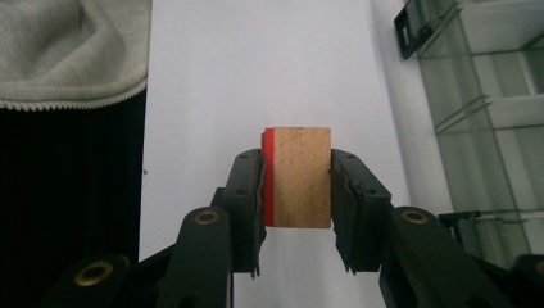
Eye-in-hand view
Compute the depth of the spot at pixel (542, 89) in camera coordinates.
15.8 cm.
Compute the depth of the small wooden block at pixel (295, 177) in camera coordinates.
8.2 cm.
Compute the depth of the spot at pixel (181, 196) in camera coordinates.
15.2 cm.
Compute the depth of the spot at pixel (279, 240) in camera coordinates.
14.5 cm.
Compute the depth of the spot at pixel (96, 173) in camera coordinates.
18.0 cm.
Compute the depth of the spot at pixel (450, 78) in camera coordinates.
13.5 cm.
